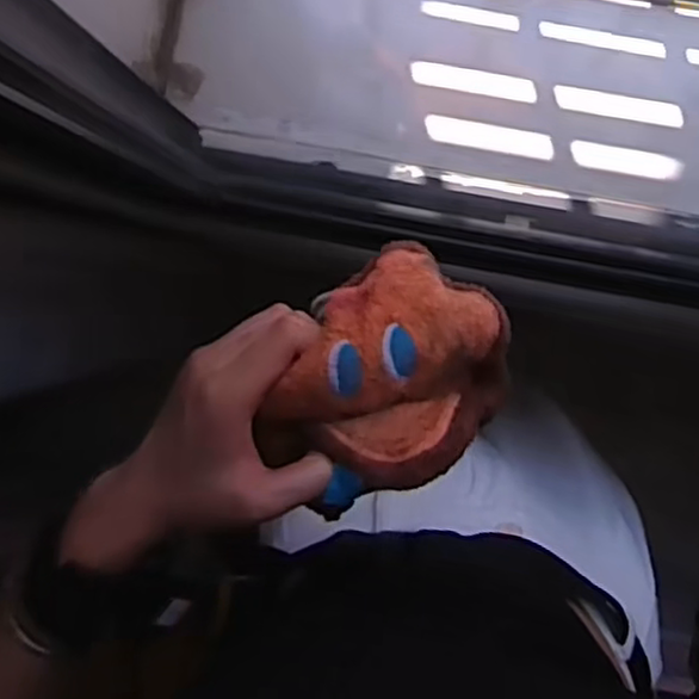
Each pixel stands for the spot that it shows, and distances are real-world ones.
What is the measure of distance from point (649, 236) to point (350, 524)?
1.034 ft

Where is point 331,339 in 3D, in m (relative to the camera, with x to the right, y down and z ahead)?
(-0.008, -0.004, 0.349)

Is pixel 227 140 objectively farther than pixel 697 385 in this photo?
No

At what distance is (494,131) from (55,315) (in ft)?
1.31

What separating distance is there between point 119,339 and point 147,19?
30.3cm

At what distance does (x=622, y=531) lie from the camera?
25.45 inches

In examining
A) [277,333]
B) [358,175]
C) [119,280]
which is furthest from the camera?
[119,280]

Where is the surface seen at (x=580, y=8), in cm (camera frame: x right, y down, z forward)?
(18.3, -27.1, 62.4)

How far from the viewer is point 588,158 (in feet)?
2.03

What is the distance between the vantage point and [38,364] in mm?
703

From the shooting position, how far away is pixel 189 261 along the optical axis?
30.51 inches

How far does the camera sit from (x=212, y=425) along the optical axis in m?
0.36

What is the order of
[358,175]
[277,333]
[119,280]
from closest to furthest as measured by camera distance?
[277,333] < [358,175] < [119,280]

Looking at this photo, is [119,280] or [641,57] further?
[119,280]

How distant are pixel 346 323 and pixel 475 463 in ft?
0.98

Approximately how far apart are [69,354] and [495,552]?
1.391 feet

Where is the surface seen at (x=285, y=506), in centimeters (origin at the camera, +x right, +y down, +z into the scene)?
(-2.8, 7.0, 36.0)

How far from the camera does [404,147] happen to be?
0.62 metres

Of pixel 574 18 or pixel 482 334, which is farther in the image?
pixel 574 18

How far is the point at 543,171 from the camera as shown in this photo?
62.2 centimetres

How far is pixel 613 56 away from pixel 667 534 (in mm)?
824

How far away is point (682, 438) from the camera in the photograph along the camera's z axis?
45.05 inches

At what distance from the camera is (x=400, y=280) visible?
0.37m
